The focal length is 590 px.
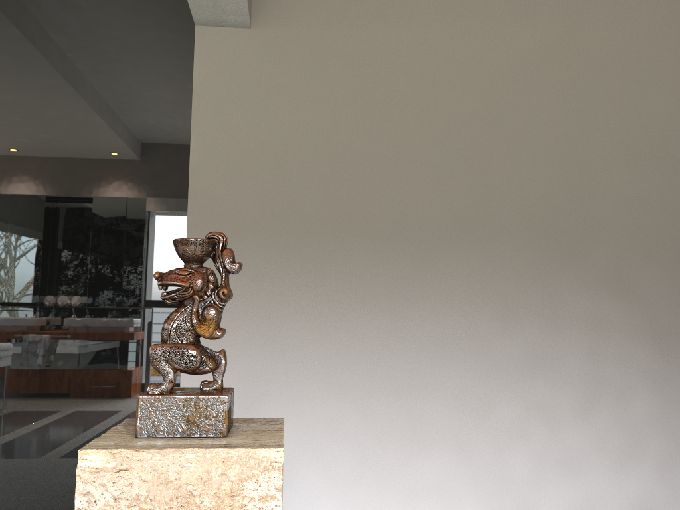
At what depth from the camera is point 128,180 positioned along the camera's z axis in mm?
2755

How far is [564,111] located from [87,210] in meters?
2.38

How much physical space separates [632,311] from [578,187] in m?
0.66

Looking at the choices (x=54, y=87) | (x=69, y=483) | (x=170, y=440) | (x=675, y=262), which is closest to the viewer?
(x=170, y=440)

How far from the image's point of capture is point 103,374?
2.65m

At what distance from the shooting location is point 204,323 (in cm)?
110

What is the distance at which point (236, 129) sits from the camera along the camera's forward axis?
2830 millimetres

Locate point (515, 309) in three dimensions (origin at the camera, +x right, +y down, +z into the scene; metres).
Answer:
(0.85, 0.29, 2.85)

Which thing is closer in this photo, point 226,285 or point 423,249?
point 226,285

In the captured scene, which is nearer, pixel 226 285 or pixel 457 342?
pixel 226 285

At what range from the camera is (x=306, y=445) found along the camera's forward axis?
269 cm

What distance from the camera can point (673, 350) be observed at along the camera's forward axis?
2901 millimetres

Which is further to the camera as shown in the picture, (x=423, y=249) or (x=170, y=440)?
(x=423, y=249)

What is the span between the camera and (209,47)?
9.39 ft

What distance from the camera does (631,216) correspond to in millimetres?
2961

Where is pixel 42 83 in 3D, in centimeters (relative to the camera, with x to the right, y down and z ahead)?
(-140, -78, 277)

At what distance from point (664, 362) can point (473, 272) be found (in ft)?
3.43

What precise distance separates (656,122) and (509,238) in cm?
101

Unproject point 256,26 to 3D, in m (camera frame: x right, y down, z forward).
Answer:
(-0.41, -1.09, 2.90)

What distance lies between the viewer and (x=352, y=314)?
2779 mm

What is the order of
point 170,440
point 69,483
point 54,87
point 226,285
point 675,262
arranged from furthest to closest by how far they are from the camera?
point 675,262
point 54,87
point 69,483
point 226,285
point 170,440

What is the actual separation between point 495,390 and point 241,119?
1779mm

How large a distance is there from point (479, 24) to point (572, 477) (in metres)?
2.27
